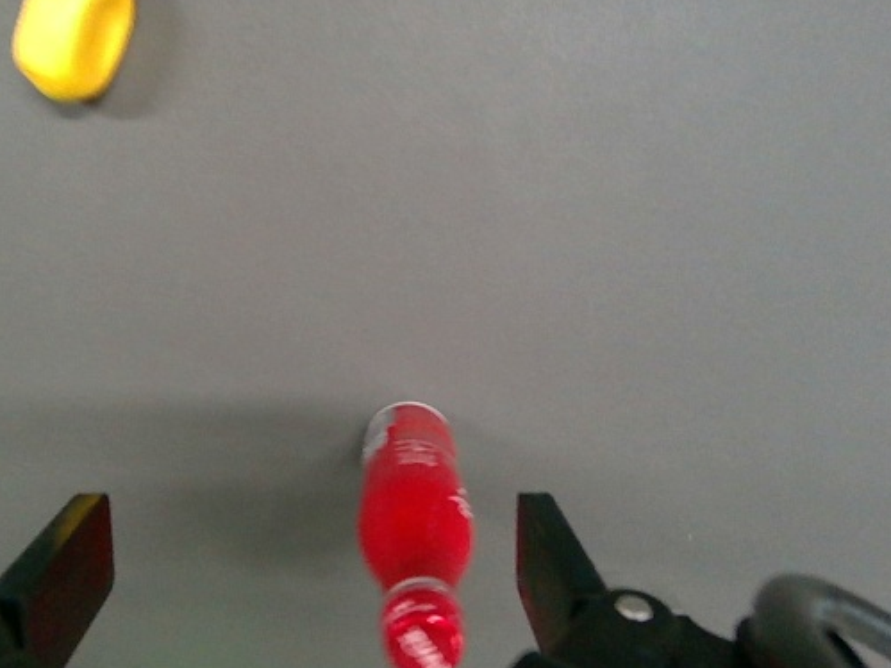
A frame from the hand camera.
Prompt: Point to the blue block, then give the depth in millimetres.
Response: I can't find the blue block in this picture.

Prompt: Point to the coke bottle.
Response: (413, 543)

